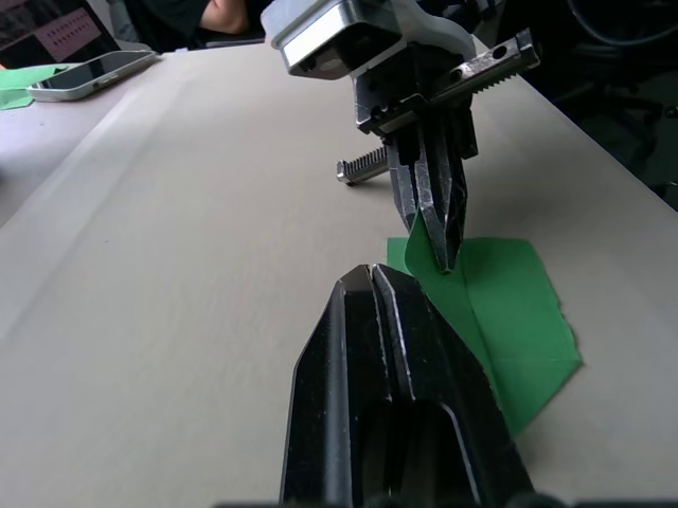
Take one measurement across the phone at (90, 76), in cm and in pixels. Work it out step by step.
True size ≈ 16.2 cm
Edges: (33, 98), (156, 53)
Apparent size = sqrt((156 - 33)^2 + (98 - 53)^2) = 131 px
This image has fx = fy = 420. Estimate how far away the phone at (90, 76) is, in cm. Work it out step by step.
Distance from the camera = focal length * true size / apparent size = 420 * 16.2 / 131 = 51.9 cm
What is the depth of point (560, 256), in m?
0.20
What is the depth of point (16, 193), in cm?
31.1
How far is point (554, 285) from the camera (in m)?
0.18
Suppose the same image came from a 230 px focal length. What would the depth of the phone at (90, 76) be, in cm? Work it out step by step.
Distance from the camera = focal length * true size / apparent size = 230 * 16.2 / 131 = 28.4 cm
